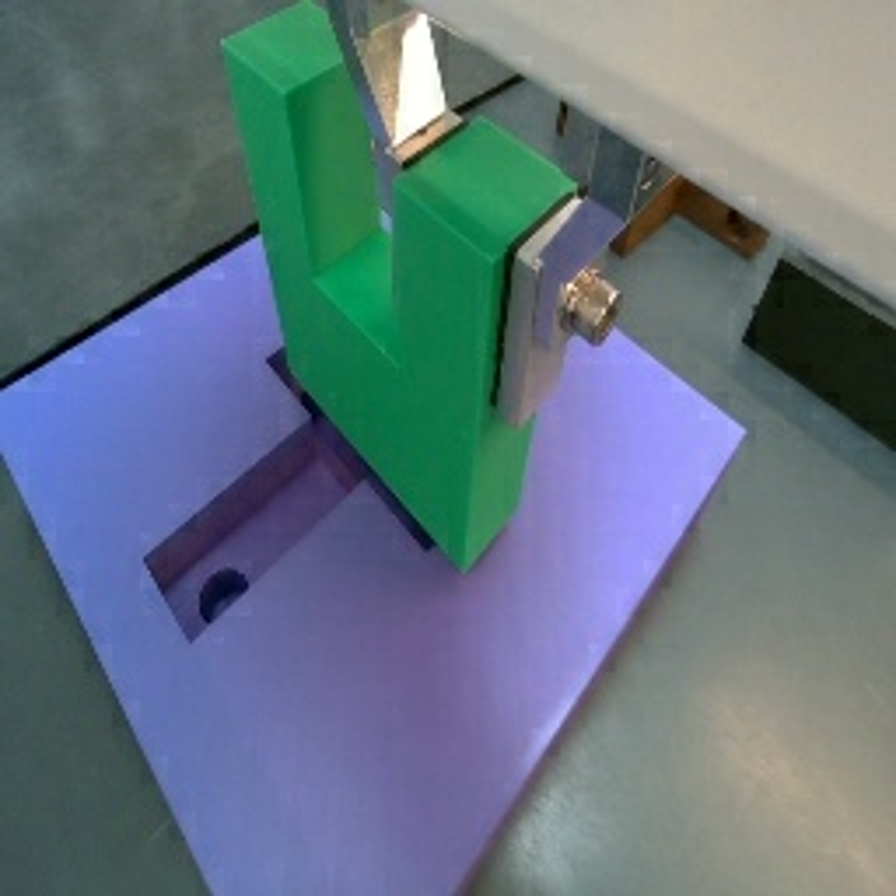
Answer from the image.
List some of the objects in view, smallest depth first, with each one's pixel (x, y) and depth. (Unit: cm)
- purple square board: [369, 715]; 17.1 cm
- black rectangular block: [803, 327]; 31.3 cm
- brown wooden block: [663, 204]; 38.6 cm
- brown wooden block: [694, 204]; 39.9 cm

